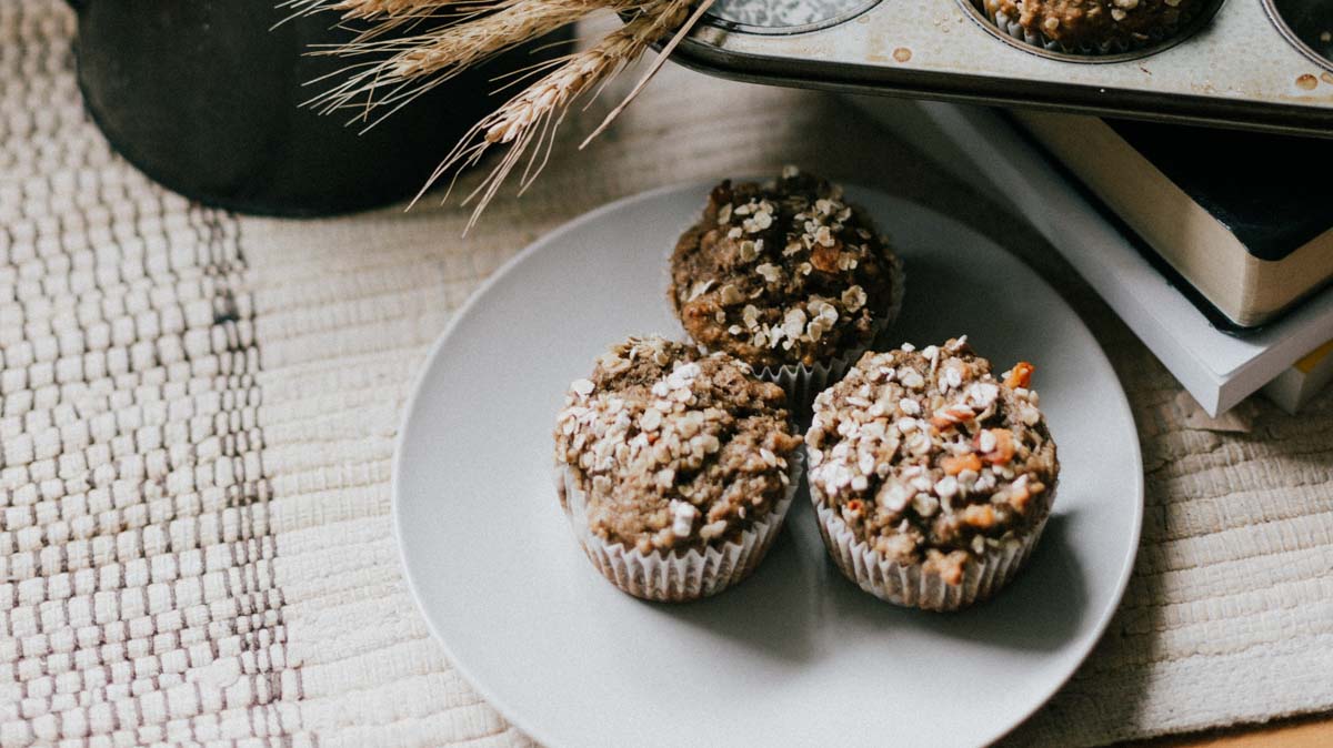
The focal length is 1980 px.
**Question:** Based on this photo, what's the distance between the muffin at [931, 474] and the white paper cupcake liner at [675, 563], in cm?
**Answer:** 7.4

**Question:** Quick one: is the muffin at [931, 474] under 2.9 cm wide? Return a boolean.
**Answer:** False

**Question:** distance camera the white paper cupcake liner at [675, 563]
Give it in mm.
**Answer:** 548

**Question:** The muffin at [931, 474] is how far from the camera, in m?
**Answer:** 0.542

